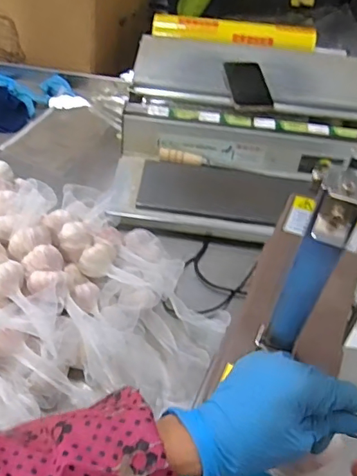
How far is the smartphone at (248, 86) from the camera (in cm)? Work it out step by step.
Edges: (242, 61), (260, 110)
True size across the line of sight ≈ 10.5 cm
Size in the image = √((260 − 242)² + (110 − 61)²) = 52 px
Focal length ≈ 480 px
Depth = focal length × true size ÷ size in the image = 480 × 10.5 ÷ 52 = 96.9 cm
